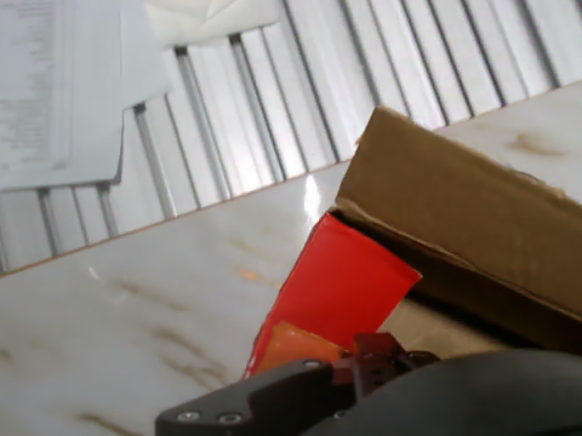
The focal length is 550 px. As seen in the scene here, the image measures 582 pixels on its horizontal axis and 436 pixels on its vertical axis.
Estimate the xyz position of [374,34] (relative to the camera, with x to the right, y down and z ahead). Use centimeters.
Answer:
(6.7, -14.7, 44.2)

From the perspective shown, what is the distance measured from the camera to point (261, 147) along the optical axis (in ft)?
1.41

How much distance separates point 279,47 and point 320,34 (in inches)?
1.37

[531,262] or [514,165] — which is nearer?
[531,262]

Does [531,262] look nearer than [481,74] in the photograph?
Yes

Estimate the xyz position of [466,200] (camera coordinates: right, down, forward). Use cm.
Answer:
(7.8, -0.8, 24.6)

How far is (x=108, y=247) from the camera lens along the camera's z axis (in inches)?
16.41

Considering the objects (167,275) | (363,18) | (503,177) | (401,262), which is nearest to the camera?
(503,177)

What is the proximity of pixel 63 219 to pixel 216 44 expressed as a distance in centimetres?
18.4

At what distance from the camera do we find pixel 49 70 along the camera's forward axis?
1.441 ft

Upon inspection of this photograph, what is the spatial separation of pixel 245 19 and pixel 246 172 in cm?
12.5

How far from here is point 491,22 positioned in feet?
1.45

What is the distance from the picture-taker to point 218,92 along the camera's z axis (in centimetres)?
43.8

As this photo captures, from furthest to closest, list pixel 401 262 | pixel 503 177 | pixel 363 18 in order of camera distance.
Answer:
pixel 363 18 → pixel 401 262 → pixel 503 177

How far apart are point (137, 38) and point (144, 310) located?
0.22 meters

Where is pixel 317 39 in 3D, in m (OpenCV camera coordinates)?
(0.021, -0.144, 0.443)

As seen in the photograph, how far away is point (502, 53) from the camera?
43.8 centimetres

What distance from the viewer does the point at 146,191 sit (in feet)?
1.40

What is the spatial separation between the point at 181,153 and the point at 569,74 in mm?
310

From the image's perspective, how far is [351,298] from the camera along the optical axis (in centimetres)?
27.8

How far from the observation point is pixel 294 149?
0.43 metres

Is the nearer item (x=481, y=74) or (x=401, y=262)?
(x=401, y=262)

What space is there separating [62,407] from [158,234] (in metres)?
0.14
